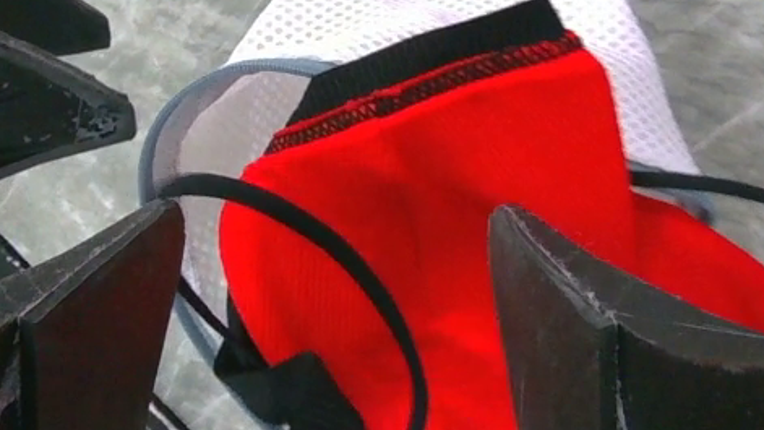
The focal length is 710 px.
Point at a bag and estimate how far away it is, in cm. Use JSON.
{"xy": [485, 106], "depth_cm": 17.9}
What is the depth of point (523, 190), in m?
0.19
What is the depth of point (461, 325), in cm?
20.4
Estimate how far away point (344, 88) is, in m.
0.19
